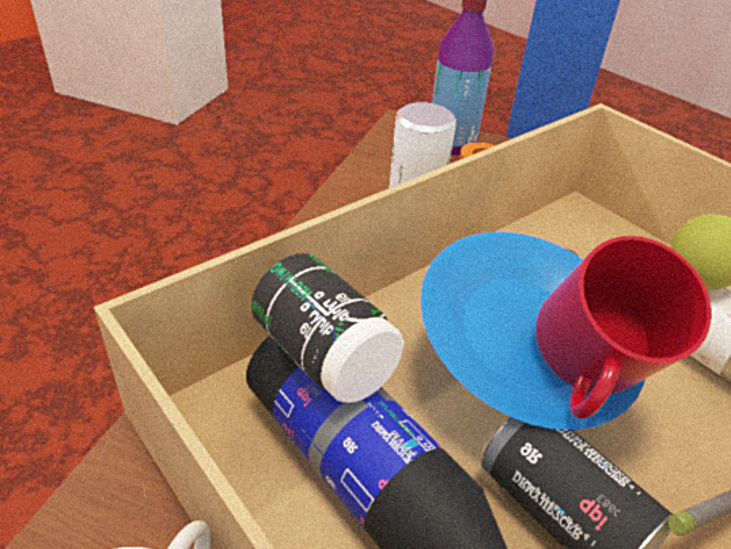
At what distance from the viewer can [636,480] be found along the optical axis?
500mm

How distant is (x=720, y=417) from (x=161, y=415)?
46.3cm

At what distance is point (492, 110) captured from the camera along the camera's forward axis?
260.2 centimetres

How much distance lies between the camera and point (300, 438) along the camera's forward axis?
459 mm

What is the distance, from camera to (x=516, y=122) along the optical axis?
2.160 metres

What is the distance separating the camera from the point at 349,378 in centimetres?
41.5

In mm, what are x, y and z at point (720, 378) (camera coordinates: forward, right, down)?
(586, 328, 96)

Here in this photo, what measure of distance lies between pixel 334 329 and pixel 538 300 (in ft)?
0.707

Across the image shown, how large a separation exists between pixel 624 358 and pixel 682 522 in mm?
106

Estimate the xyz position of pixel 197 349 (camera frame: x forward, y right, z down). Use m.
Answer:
(0.527, -0.138, 0.062)

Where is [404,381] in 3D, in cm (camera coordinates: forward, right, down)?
(56.3, 3.4, 9.4)

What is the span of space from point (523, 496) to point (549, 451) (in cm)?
3.7

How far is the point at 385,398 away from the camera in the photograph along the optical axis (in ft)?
1.506

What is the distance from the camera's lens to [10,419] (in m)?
1.360

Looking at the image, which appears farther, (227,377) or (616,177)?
(616,177)

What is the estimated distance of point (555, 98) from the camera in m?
2.061

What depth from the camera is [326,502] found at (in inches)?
18.60

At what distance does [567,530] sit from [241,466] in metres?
0.239

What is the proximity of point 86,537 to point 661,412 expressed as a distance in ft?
1.529
